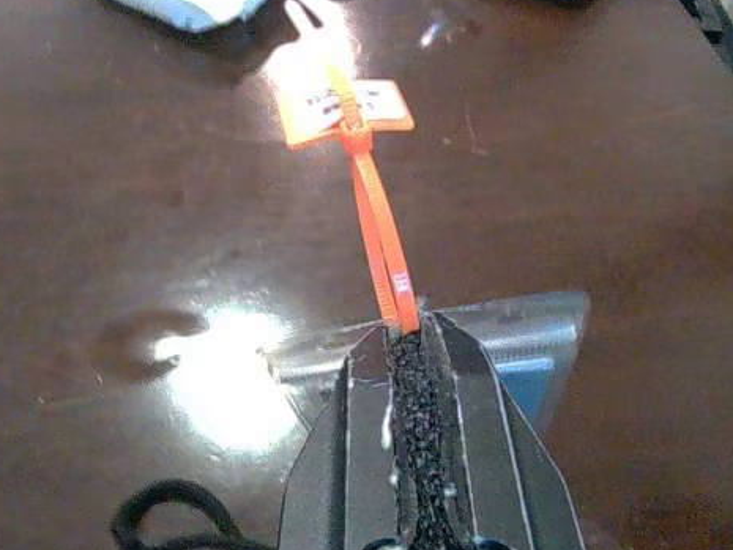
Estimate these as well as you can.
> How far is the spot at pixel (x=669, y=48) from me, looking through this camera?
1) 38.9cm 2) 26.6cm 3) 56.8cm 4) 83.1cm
1
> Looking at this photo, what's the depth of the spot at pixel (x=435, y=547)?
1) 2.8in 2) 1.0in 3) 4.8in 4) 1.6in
1
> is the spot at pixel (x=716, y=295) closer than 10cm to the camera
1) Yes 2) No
2
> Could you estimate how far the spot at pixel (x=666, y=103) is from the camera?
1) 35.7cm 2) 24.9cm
1
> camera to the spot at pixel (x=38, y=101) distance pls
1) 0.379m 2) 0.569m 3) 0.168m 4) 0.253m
1
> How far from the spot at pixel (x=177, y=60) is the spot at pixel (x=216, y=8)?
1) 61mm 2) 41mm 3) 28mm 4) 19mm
2
